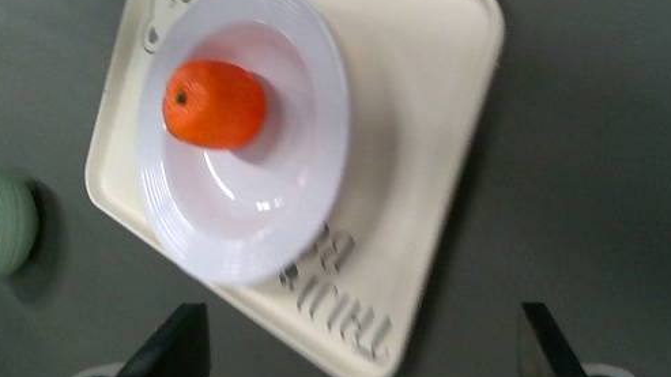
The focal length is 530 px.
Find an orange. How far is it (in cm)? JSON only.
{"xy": [213, 98], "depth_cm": 35.7}
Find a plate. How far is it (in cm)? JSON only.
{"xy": [234, 214], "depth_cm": 39.3}
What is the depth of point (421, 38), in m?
0.340
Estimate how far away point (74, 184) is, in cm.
54.8
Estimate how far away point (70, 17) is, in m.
0.582
